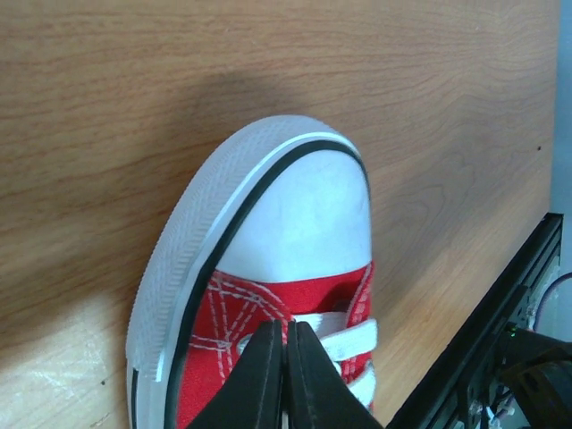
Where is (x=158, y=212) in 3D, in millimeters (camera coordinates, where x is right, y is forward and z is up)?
(-42, 119, 1)

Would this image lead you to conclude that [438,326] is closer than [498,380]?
Yes

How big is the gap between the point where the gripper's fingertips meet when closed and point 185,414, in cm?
3.7

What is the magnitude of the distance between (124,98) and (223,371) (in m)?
0.088

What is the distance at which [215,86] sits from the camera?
12.8 cm

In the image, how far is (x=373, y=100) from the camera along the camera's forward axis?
0.193 metres

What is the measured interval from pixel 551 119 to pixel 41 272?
1.930ft

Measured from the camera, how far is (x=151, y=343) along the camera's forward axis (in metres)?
0.099

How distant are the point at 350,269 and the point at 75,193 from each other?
0.294ft

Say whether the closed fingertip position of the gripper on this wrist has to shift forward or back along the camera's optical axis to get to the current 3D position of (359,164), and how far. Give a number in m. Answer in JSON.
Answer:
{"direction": "forward", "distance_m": 0.026}

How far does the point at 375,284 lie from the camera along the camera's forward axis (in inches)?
8.49

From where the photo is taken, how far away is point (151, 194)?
0.116 m

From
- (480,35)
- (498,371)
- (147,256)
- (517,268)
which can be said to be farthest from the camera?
(517,268)

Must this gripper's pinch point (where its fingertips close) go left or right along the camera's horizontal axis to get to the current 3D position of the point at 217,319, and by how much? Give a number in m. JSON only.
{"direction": "left", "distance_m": 0.019}

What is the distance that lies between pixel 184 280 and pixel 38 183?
0.048m

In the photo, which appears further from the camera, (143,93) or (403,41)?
(403,41)

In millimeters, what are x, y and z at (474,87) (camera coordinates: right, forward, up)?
(158, 285, 106)

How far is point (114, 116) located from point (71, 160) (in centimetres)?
1.8

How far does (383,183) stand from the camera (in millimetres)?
209

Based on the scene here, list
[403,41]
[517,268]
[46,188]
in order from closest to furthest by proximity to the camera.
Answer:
[46,188] < [403,41] < [517,268]

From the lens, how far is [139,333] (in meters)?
0.102

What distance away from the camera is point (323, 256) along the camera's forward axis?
11.1 cm

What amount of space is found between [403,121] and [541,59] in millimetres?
321

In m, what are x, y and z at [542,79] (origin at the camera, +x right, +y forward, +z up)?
(0.316, 0.420, 0.166)

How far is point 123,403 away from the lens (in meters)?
0.117

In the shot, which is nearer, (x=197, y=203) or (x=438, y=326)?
(x=197, y=203)

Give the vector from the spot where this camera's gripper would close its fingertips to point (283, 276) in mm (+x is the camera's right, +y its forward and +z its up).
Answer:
(0, 9, 16)
